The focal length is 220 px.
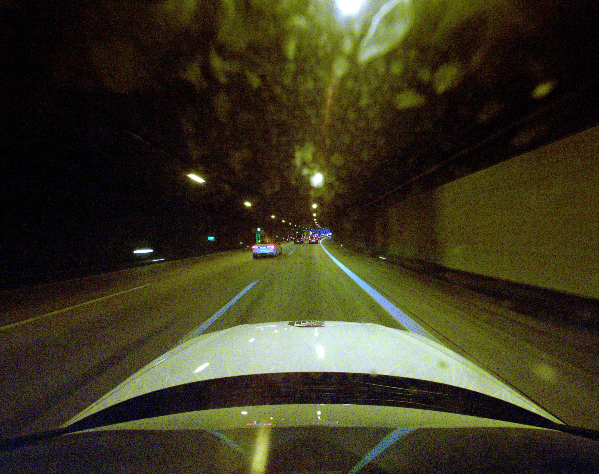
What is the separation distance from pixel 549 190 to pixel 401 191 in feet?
26.1

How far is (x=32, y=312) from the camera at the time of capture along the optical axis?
4.69m

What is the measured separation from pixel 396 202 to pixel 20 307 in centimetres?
1513

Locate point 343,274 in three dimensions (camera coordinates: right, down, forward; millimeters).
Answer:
(1628, 1552, 9201)

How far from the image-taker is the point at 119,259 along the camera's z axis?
12.6 m

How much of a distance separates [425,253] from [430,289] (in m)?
4.53

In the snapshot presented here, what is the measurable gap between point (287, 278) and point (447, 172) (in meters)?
7.20

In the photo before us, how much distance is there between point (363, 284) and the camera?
7.14 metres

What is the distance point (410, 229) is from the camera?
11.8 m

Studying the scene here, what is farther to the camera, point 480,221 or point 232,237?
point 232,237

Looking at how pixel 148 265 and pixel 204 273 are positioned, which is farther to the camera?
pixel 148 265

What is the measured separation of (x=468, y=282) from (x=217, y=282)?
7.90 meters

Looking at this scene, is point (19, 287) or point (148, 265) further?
point (148, 265)

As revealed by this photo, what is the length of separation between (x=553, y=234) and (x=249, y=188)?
17451 mm

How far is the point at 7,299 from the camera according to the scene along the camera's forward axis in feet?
18.7

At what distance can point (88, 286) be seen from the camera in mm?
7299

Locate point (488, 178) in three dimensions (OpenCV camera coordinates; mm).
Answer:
(5483, -1678, 6633)

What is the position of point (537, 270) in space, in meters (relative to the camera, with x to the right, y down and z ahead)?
(5.57, 0.81, 5.34)

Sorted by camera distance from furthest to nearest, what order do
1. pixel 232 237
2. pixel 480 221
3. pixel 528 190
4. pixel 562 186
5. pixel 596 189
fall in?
pixel 232 237
pixel 480 221
pixel 528 190
pixel 562 186
pixel 596 189

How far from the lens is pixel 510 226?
598 cm

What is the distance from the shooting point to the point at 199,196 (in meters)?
18.2

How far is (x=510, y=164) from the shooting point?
589 centimetres

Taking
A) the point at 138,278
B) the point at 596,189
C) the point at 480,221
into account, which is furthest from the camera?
the point at 138,278
